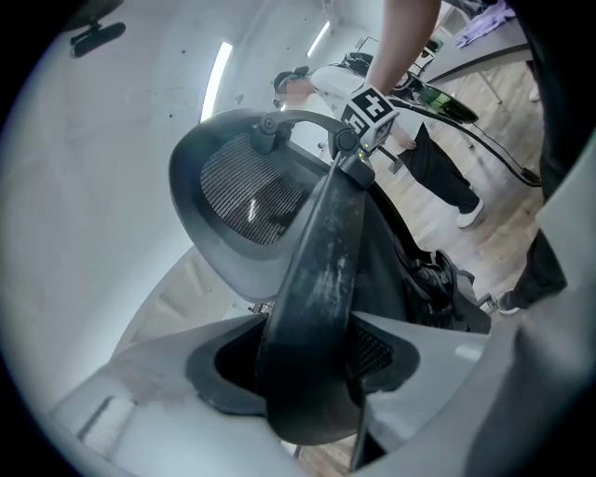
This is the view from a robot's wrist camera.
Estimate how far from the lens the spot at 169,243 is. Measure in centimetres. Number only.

143.3

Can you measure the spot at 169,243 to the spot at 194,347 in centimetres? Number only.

214.3

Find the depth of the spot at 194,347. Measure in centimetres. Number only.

4.9

